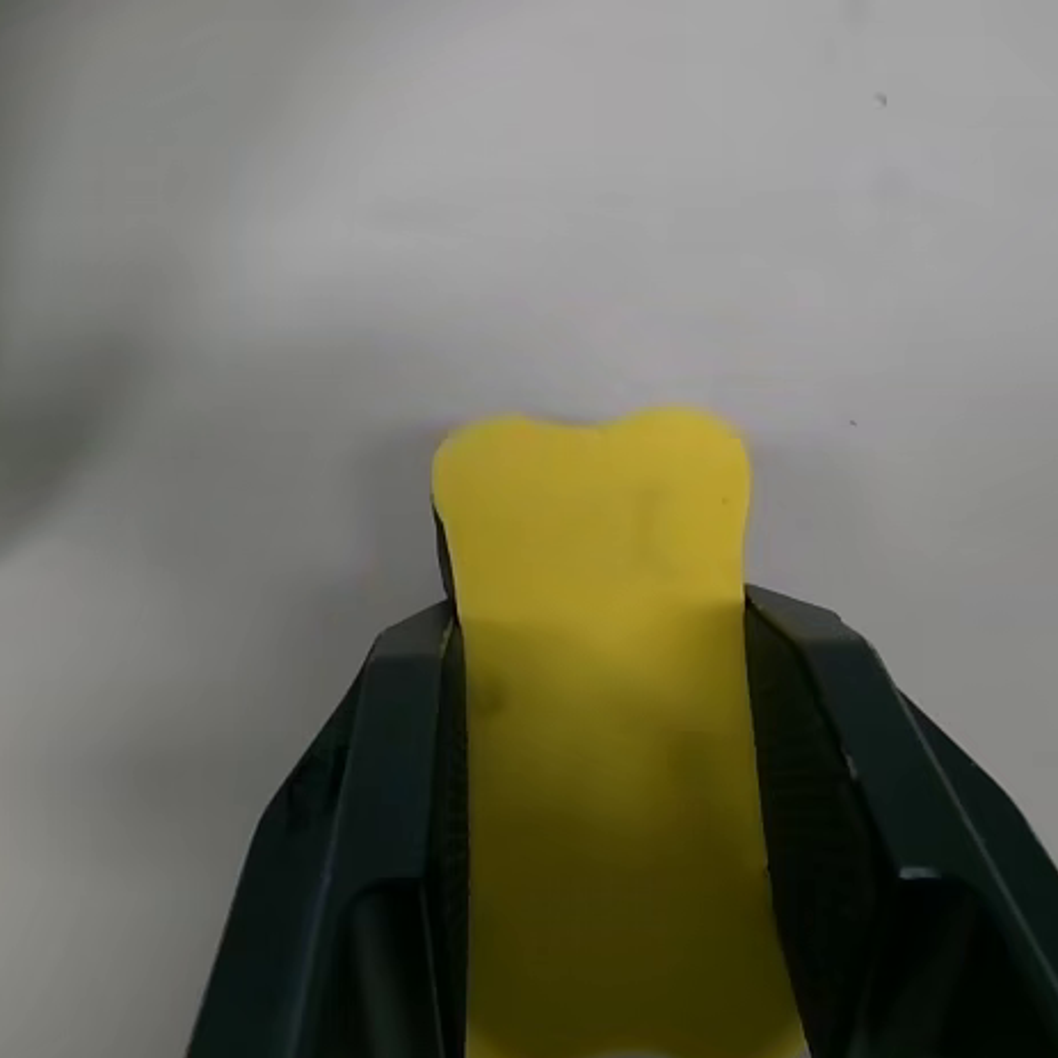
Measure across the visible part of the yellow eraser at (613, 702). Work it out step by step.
True size ≈ 6.1 cm
Edges: (597, 424), (635, 1054)
Size in pixels = sqrt((635 - 597)^2 + (1054 - 424)^2) = 631 px
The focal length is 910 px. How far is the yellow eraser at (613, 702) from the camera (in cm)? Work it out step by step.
Distance = focal length * true size / size in pixels = 910 * 6.1 / 631 = 8.8 cm
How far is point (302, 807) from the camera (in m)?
0.066
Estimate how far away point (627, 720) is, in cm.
8.8
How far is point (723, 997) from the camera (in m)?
0.080
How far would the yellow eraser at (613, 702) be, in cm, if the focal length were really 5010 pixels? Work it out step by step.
Distance = focal length * true size / size in pixels = 5010 * 6.1 / 631 = 48.4 cm
